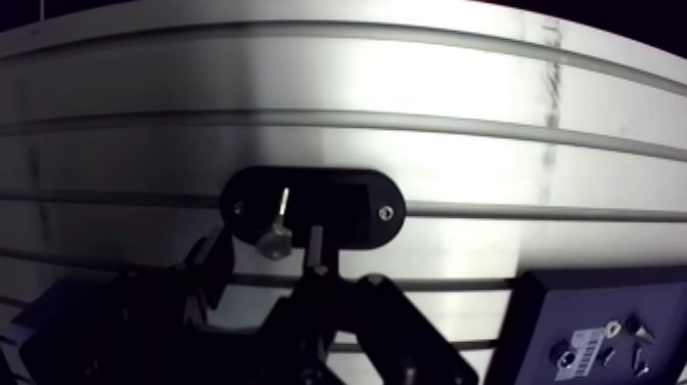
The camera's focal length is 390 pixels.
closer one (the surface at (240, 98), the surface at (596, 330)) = The surface at (240, 98).
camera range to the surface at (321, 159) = 217 millimeters.
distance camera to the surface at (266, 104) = 209 millimeters.
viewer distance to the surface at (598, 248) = 235 millimeters.
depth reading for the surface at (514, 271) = 238 millimeters.
